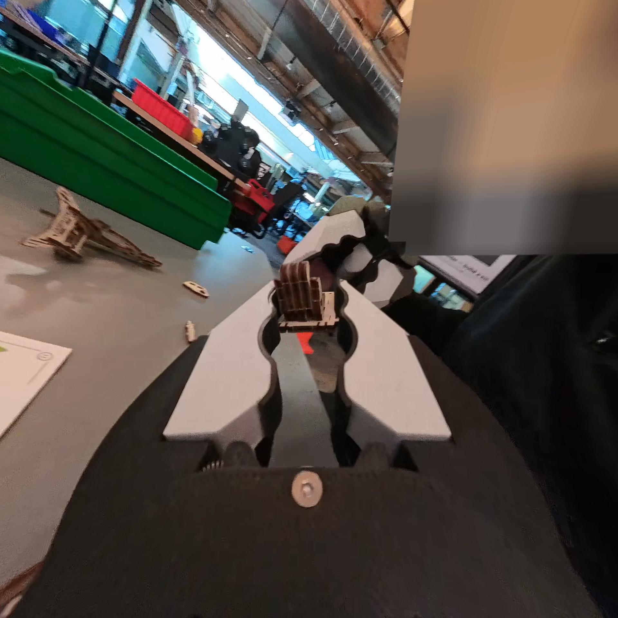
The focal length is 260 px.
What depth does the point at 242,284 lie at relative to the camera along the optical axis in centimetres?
45.1

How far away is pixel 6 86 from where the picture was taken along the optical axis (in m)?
0.276

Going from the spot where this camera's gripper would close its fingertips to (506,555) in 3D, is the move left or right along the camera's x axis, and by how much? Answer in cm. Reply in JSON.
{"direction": "right", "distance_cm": 3.1}

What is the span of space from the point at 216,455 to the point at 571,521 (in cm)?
21.3

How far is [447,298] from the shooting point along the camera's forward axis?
3131 mm

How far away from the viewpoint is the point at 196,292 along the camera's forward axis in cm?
32.6

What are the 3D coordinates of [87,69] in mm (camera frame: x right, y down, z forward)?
(-2181, -2362, 2552)

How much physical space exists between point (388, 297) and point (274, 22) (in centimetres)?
468.0

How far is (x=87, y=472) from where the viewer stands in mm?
55

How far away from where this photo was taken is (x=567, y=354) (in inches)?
7.11

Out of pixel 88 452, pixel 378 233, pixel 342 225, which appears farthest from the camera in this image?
pixel 378 233

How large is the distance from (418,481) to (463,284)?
736mm

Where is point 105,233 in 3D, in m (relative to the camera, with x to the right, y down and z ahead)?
(-0.208, -0.077, 0.265)

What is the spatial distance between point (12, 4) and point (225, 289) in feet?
12.130

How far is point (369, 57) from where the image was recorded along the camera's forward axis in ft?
10.102

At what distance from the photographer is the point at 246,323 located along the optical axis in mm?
99

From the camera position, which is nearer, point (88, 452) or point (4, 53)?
point (88, 452)

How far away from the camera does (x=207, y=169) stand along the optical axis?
63.15 inches

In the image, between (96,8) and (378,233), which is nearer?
(378,233)

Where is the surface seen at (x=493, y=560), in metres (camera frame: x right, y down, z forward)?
(0.029, 0.040, 0.041)

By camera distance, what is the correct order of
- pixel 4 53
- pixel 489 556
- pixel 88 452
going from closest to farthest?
pixel 489 556, pixel 88 452, pixel 4 53

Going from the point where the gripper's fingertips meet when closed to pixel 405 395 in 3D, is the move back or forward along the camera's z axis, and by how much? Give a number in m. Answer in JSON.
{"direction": "back", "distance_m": 0.080}

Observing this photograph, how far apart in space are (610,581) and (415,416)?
7.04 inches

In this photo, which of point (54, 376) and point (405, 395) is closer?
point (405, 395)

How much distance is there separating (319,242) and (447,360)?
20.3 centimetres

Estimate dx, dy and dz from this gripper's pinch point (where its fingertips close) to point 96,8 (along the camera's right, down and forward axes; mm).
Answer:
(-3602, -5077, 4247)

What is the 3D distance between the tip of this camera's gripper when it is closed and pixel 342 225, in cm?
6.9
